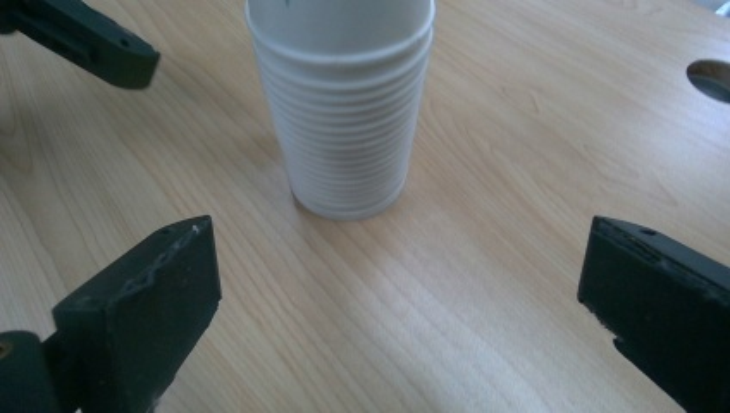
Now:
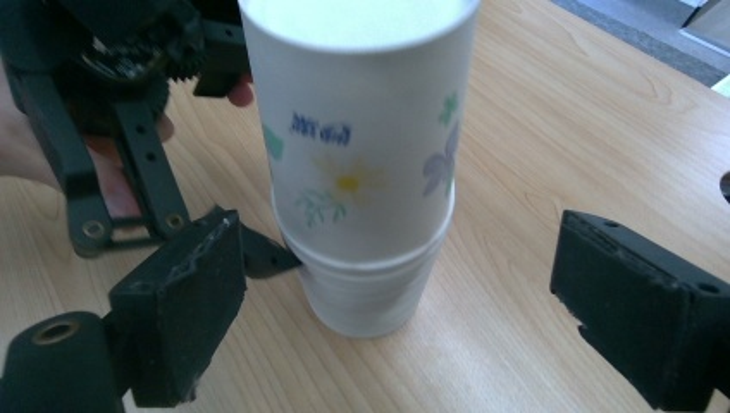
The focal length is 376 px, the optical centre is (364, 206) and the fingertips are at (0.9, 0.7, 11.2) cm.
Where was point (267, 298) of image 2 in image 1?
[245, 188]
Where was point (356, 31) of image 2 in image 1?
out of view
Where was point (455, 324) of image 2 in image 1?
[442, 202]
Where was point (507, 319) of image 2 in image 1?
[492, 195]
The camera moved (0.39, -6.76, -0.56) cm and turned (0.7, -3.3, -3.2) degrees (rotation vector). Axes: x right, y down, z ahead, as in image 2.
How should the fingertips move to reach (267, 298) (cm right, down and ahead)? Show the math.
Same point in image 1: (245, 188)
Lens distortion: small
Corrected for the turn = (245, 188) rotated by (-0.7, 3.3, 3.2) degrees = (270, 187)
Parallax in y = 187 - 298 = -111 px
Pixels from centre = 187 - 206 = -19 px
Depth = (focal length * move down - pixels from centre * move ahead) / parallax = (376 * (-6.76) - (-19) * (-0.56)) / (-111) = (-2541.76 - 10.64) / (-111) = -2552.4 / (-111) = 23.0 cm
Right of the camera = (x - centre x) * depth / focal length = (267 - 364) * 23.0 / 376 = -5.9 cm
Down from the camera = (y - centre y) * depth / focal length = (298 - 206) * 23.0 / 376 = 5.6 cm
From the fingertips = (right, down, depth) - fingertips = (-5.9, 5.6, 23.0) - (0.9, 0.7, 11.2) = (-6.8, 4.9, 11.8) cm
Between the fingers? no
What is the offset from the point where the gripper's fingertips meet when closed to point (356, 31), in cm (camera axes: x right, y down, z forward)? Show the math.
Same point in image 1: out of view, so can't triangulate
Estimated depth ≈ 8.0 cm
Right of the camera = (x - centre x) * depth / focal length = (356 - 364) * 8.0 / 376 = -0.2 cm
Down from the camera = (y - centre y) * depth / focal length = (31 - 206) * 8.0 / 376 = -3.7 cm
From the fingertips = (right, down, depth) - fingertips = (-0.2, -3.7, 8.0) - (0.9, 0.7, 11.2) = (-1.1, -4.4, -3.2) cm
Between the fingers? no
